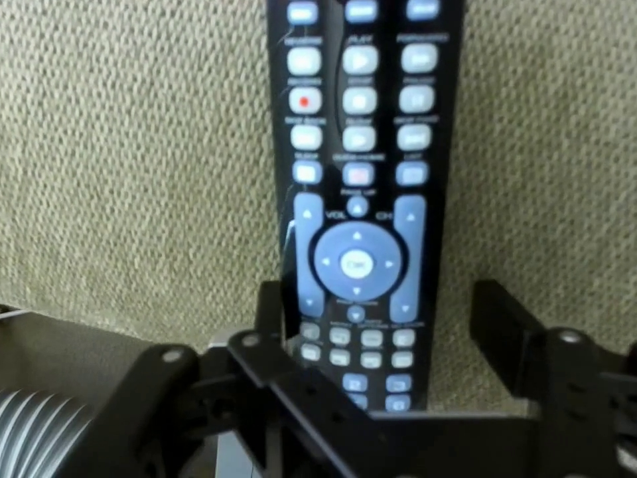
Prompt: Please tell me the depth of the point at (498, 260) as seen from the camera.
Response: The depth is 166 mm.

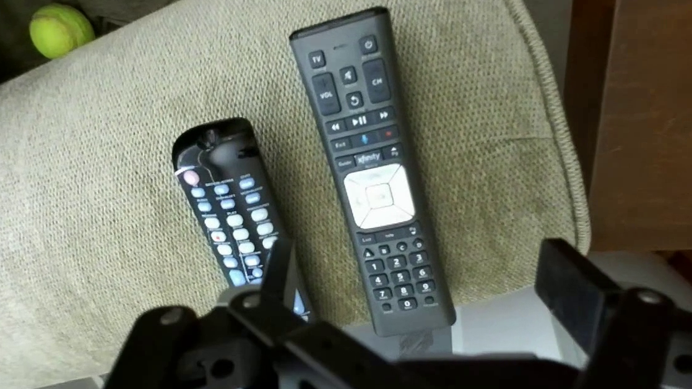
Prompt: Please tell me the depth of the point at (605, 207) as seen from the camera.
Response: The depth is 399 mm.

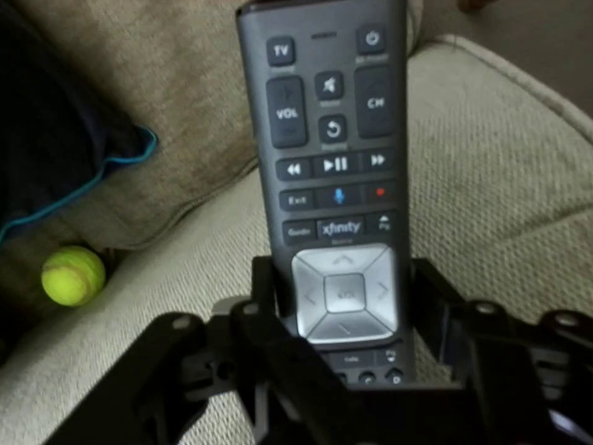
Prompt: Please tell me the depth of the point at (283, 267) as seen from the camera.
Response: The depth is 147 mm.

